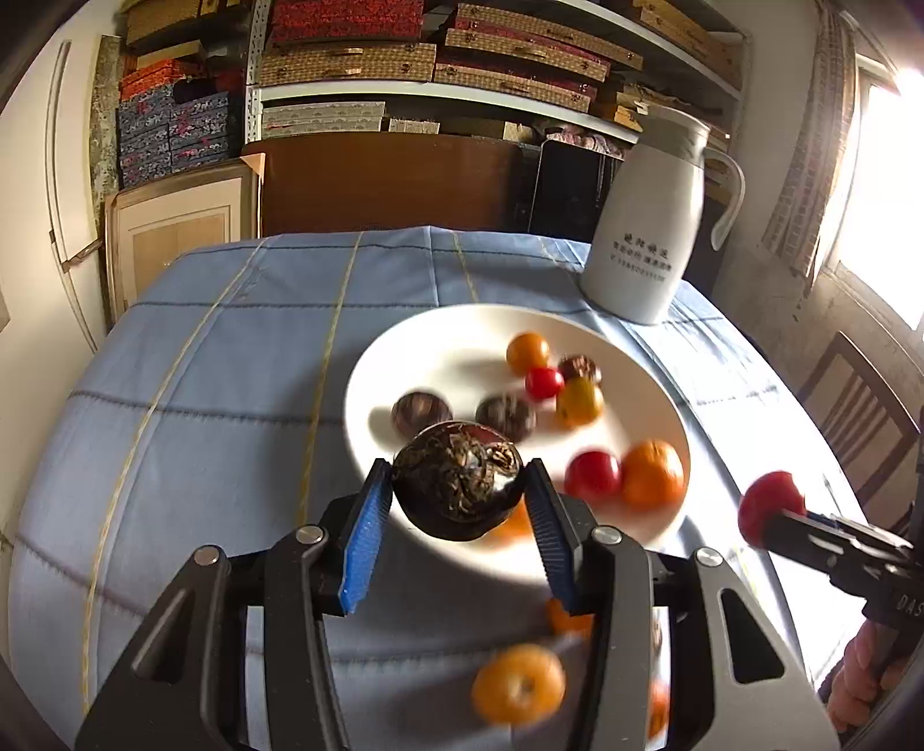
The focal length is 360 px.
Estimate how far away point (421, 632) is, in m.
0.152
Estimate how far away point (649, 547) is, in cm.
16.2
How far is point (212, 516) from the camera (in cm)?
17.6
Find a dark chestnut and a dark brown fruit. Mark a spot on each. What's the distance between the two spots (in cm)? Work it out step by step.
Dark chestnut: pixel (418, 410), depth ≈ 22.8 cm
Dark brown fruit: pixel (505, 413), depth ≈ 23.7 cm
Offset across the image ≈ 5.7 cm
Depth offset = 23.7 − 22.8 = 0.9 cm
Straight-line distance = √(offset across the image² + depth offset²) = √(5.7² + 0.9²) = 5.8 cm
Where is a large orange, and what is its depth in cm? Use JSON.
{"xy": [652, 470], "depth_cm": 19.3}
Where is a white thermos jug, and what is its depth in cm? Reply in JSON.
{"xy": [652, 209], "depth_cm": 35.3}
